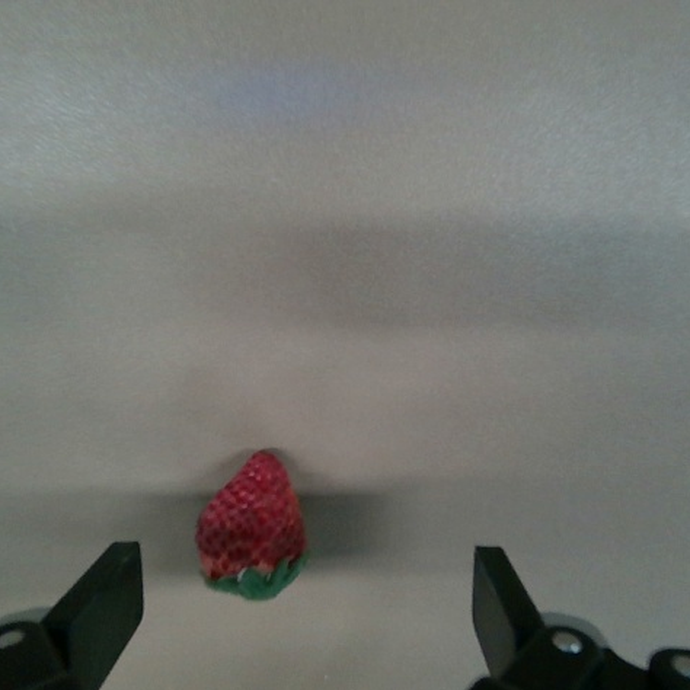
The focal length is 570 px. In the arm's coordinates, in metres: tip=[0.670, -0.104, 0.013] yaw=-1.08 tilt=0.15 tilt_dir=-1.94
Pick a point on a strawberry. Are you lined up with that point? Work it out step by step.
Strawberry: pixel (251, 539)
Going straight down, the gripper lands at: (313, 556)
Error right in the picture ≈ -0.017 m
Error up in the picture ≈ 0.013 m
Picture right, in the arm's axes = (cos(yaw), sin(yaw)) = (cos(-1.08), sin(-1.08)) = (0.471, -0.882)
Picture up, in the arm's axes = (-sin(yaw), cos(yaw)) = (0.882, 0.471)
Move = error right * picture right + error up * picture up = -0.017 * (0.471, -0.882) + 0.013 * (0.882, 0.471) = (0.003, 0.021) m
Goal = tip + move = (0.670, -0.104) + (0.003, 0.021) = (0.673, -0.083) m
Distance to move = sqrt(0.003^2 + 0.021^2) = 0.021 m
Lined up (within 0.02 m)? 0.021 >= 0.02, so no
